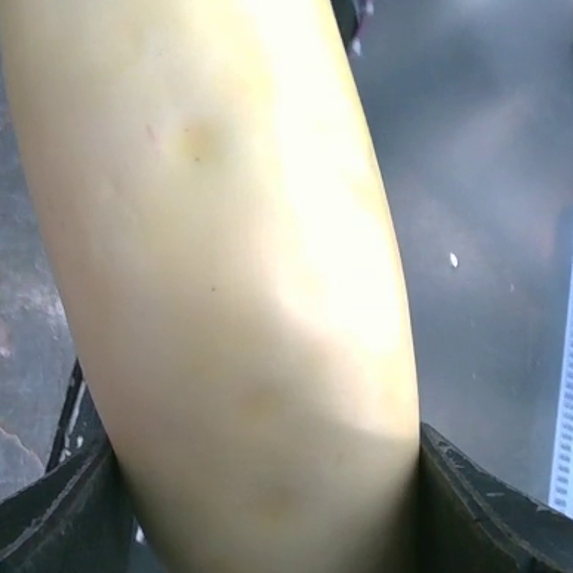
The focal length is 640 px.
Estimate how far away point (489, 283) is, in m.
0.618
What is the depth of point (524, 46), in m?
0.688
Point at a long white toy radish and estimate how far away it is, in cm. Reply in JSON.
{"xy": [197, 153], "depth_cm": 9.9}
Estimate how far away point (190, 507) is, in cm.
11.3
